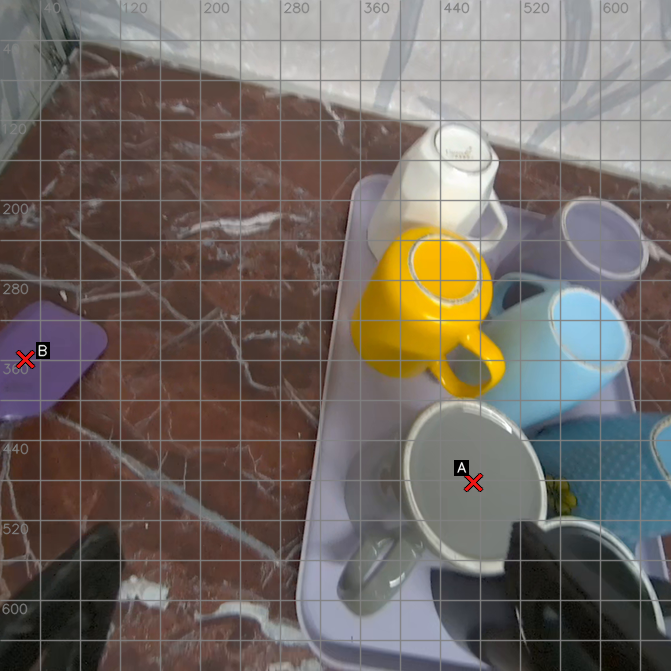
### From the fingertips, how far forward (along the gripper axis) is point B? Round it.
roughly 18 centimeters

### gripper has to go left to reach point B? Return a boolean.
true

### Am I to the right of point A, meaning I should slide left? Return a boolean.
false

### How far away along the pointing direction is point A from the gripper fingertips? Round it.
roughly 8 centimeters

